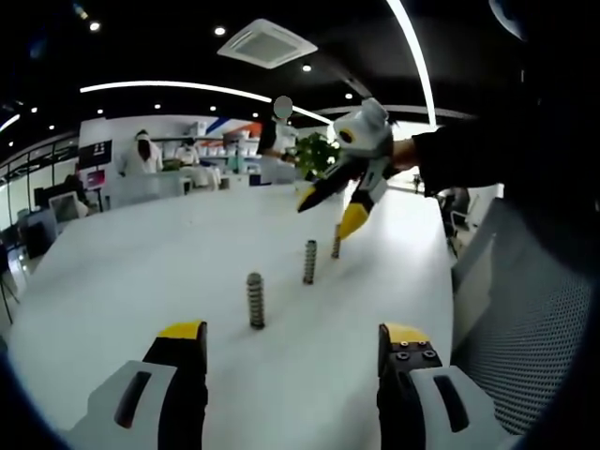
Which is nearest the camera out of the spot at (390, 73) and the spot at (393, 310)? Answer in JSON.
Answer:
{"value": "spot at (393, 310)"}
Which is nearest the camera out of the spot at (382, 130) and the spot at (145, 184)? Answer in JSON.
Answer:
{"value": "spot at (382, 130)"}
Which is nearest the camera out of the spot at (276, 210) and the spot at (297, 74)? Answer in JSON.
Answer:
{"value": "spot at (276, 210)"}
Find the depth of the spot at (461, 213). Report lengths in m. Round it. Answer in JSON.
Answer:
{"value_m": 2.56}
Give the 3D distance separating the spot at (297, 74) and the spot at (461, 213). Report lengths in m. Round it. Answer in JSON.
Answer:
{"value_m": 3.85}
How far does the spot at (382, 130) sit from the spot at (276, 210) in m? Round it. Answer in JSON.
Answer:
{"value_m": 0.50}
